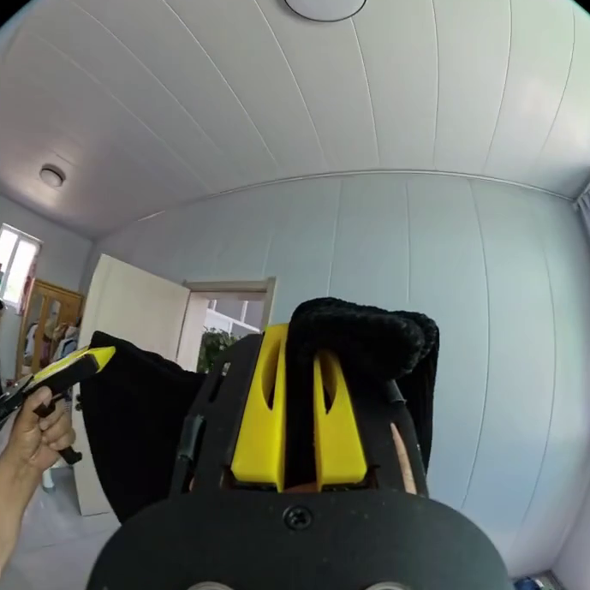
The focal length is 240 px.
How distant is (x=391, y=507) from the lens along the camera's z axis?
0.037 m

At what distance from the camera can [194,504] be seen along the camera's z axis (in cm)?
3.9

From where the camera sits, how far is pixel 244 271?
89.16 inches

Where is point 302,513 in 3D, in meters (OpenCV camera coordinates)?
(0.001, 0.048, 0.039)

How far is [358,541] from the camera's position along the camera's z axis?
0.031 meters

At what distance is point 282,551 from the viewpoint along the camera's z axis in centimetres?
3.0

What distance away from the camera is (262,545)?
0.032 meters

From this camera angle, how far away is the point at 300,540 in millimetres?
33

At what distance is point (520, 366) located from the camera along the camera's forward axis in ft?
3.546

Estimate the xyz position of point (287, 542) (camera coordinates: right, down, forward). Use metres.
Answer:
(-0.002, 0.050, 0.032)

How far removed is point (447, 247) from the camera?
156.9cm
